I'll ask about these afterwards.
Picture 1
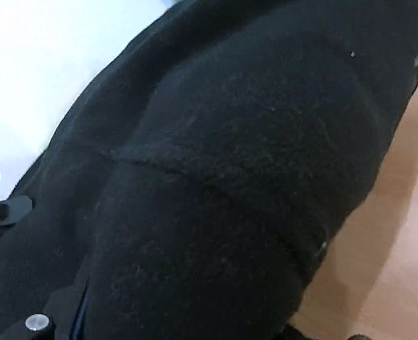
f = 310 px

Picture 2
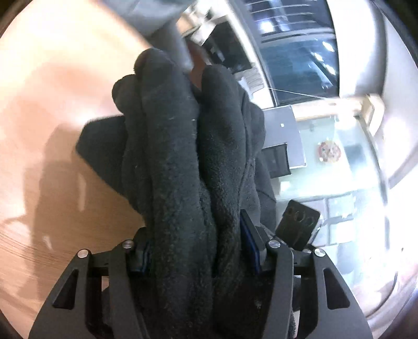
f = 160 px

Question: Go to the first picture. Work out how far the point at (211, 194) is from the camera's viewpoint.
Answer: 75 mm.

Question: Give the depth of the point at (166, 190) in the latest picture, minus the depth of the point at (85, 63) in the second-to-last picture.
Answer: -852 mm.

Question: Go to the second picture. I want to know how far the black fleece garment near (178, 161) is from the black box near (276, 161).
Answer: 1520 mm.

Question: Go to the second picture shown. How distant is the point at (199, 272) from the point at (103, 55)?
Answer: 363 mm.

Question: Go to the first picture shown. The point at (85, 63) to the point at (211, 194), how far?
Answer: 1007 mm.

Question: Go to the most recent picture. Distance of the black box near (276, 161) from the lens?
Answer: 1419 mm.

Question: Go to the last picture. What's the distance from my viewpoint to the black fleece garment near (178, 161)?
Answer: 78 mm.

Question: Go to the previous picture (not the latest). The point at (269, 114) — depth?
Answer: 84 mm.

